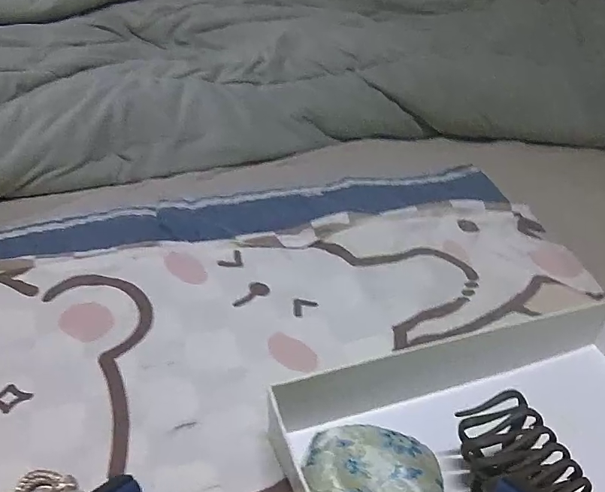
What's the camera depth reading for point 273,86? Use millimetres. Approximately 730 mm.
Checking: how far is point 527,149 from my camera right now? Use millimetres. 851 mm from the camera.
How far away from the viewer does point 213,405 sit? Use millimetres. 369 mm, roughly.
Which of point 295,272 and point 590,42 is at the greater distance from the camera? Point 590,42 is the farther one.
